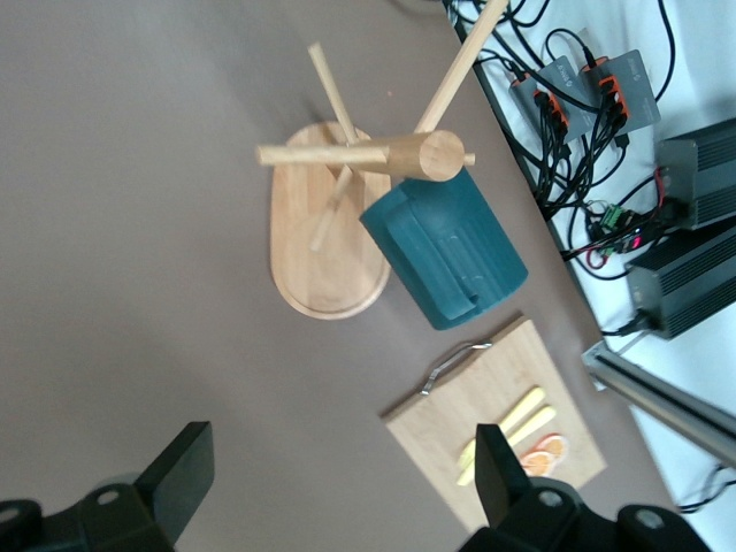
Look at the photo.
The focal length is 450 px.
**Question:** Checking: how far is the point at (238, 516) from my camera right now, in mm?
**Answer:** 574 millimeters

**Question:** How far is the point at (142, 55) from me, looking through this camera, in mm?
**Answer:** 414 millimeters

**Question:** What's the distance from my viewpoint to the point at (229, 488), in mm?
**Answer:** 559 millimeters

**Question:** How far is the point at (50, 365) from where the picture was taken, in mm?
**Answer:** 463 millimeters

